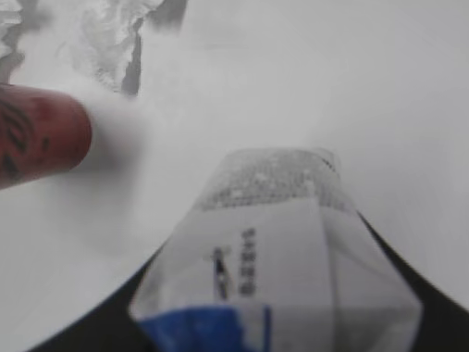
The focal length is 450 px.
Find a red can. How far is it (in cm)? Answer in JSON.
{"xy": [27, 139], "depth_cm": 21.2}
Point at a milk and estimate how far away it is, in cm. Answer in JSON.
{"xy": [277, 293], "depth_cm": 6.0}
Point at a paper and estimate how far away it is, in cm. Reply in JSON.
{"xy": [111, 5], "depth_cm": 28.2}
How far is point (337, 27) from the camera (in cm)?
30.9
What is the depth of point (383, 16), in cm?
31.1
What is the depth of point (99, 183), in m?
0.31
